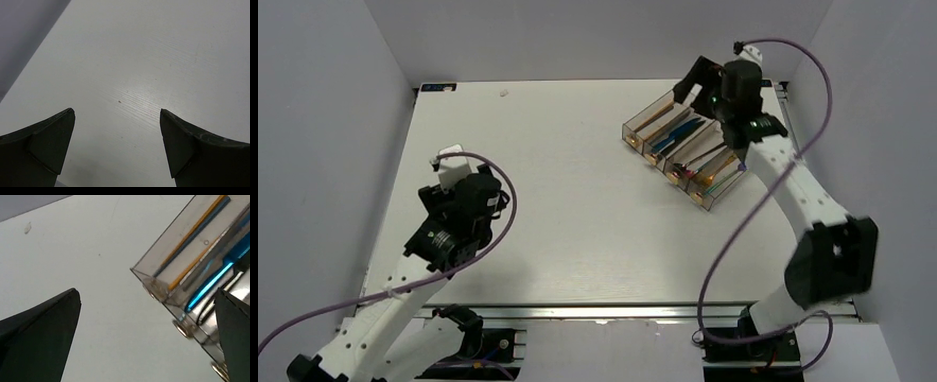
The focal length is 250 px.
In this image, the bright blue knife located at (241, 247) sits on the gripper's right.
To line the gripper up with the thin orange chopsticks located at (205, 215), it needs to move 3 inches to the right.
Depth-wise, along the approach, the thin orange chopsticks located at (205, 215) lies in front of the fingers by 10 inches.
